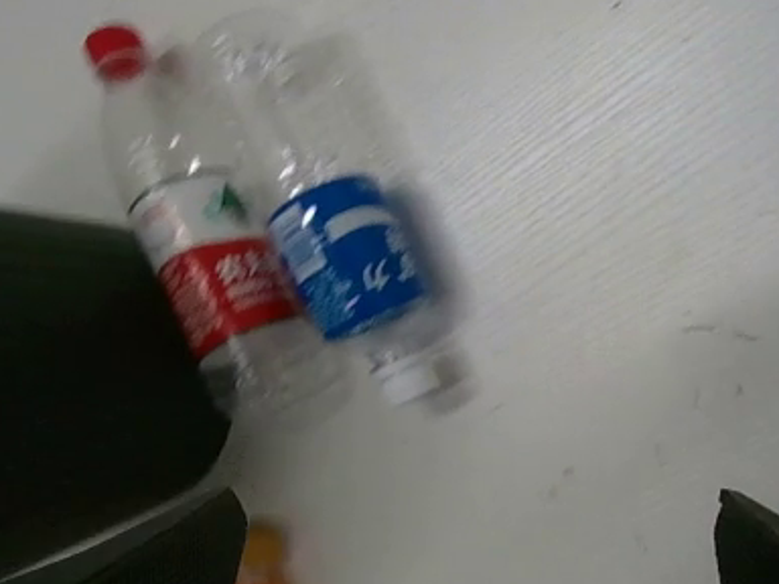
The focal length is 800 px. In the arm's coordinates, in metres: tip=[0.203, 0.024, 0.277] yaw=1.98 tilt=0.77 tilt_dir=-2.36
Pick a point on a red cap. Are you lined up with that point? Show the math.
Red cap: pixel (114, 45)
Spot straight below the gripper: (678, 355)
Offset right in the picture: about -0.309 m
Offset up in the picture: about 0.163 m
Picture right, in the arm's axes = (cos(yaw), sin(yaw)) = (cos(1.98), sin(1.98)) = (-0.398, 0.917)
Picture up, in the arm's axes = (-sin(yaw), cos(yaw)) = (-0.917, -0.398)
Move = offset right * picture right + offset up * picture up = -0.309 * (-0.398, 0.917) + 0.163 * (-0.917, -0.398) = (-0.026, -0.348) m
New position = tip + move = (0.203, 0.024) + (-0.026, -0.348) = (0.177, -0.324) m
Distance to move = sqrt((-0.026)^2 + (-0.348)^2) = 0.349 m
Lined up (within 0.02 m)? 0.349 >= 0.02, so no
